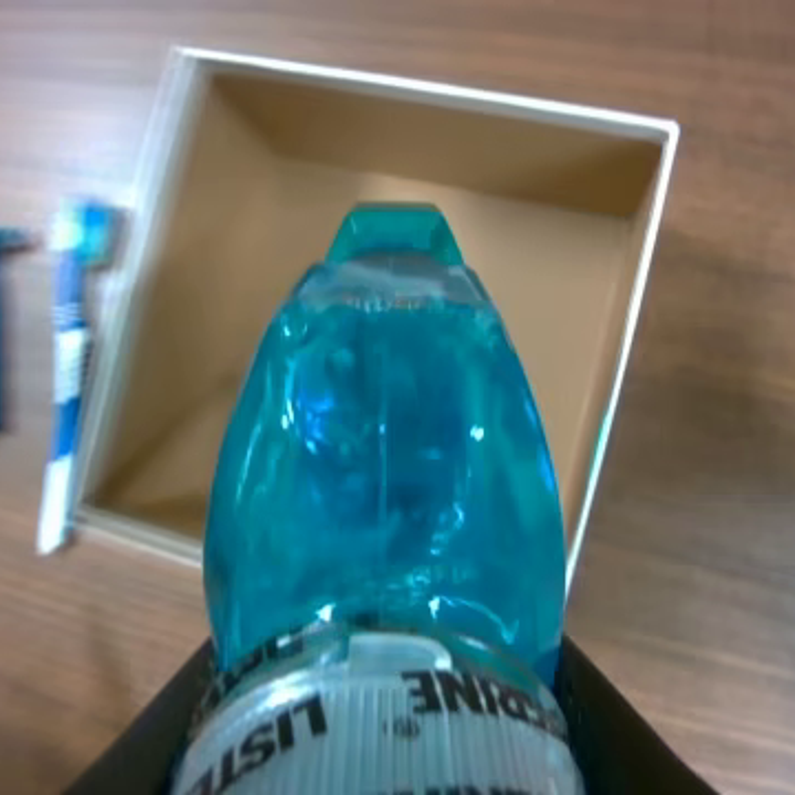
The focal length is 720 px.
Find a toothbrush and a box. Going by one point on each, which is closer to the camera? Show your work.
Toothbrush: at (82, 232), depth ~ 38.1 cm
Box: at (288, 140), depth ~ 33.7 cm
Compare the depths: 33.7 < 38.1
Closer to the camera: box
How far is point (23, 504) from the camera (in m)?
0.39
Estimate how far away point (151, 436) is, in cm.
31.1
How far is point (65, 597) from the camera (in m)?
0.38
